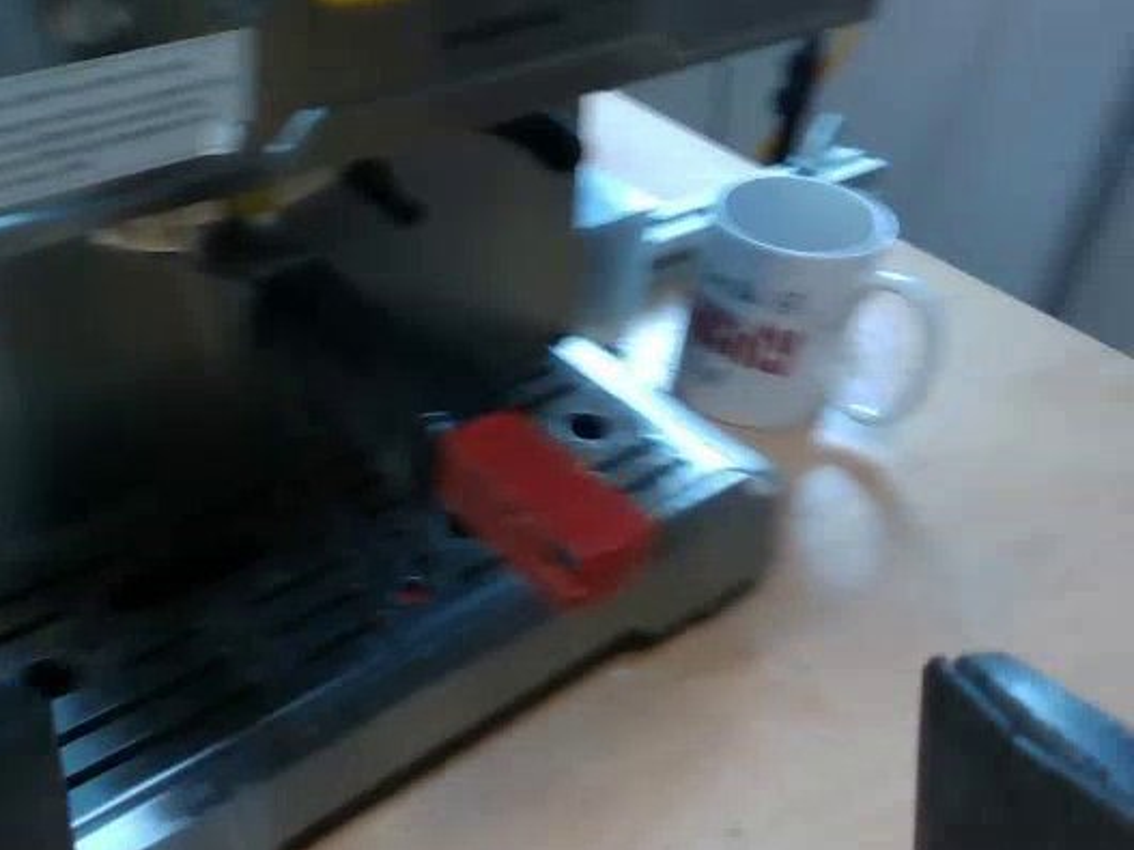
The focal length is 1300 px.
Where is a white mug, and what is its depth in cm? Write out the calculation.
Pixel: (799, 300)
Opposite edges: (797, 425), (843, 186)
Apparent span = sqrt((843 - 797)^2 + (425 - 186)^2) = 243 px
Physical span ≈ 11.4 cm
Depth = focal length * physical span / apparent span = 1300 * 11.4 / 243 = 61.0 cm
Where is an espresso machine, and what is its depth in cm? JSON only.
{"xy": [190, 123], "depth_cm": 26.5}
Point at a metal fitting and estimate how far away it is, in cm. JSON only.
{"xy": [835, 156], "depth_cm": 80.3}
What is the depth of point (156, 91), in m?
0.26
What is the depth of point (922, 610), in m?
0.53
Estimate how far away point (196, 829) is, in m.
0.37
